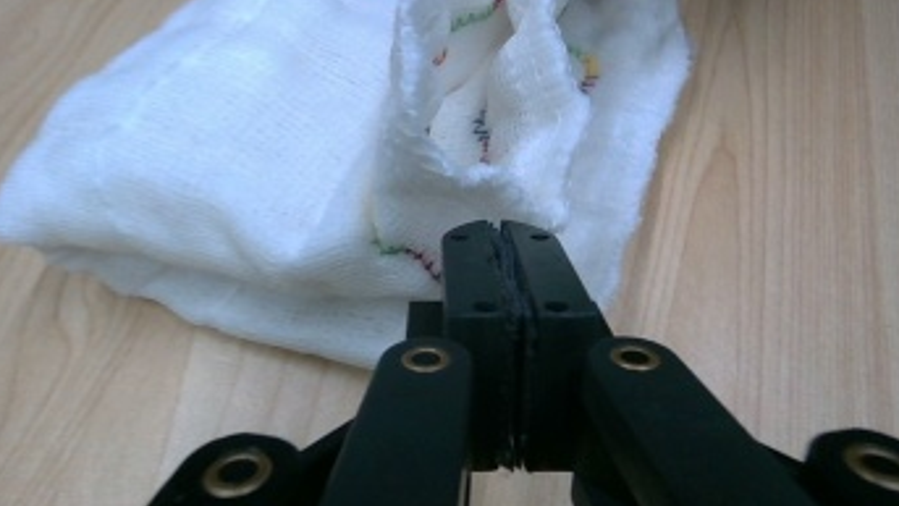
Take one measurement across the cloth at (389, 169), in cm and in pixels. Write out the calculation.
Real size ≈ 15.4 cm
Edge pixels: (14, 169), (651, 169)
Size in the image = 651 − 14 = 637 px
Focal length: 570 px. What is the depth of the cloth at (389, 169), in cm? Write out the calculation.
Depth = focal length × real size ÷ size in the image = 570 × 15.4 ÷ 637 = 13.8 cm
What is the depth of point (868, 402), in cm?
12.6
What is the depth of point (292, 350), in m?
0.136
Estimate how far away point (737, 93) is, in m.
0.168
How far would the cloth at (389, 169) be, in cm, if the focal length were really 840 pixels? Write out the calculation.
Depth = focal length × real size ÷ size in the image = 840 × 15.4 ÷ 637 = 20.3 cm
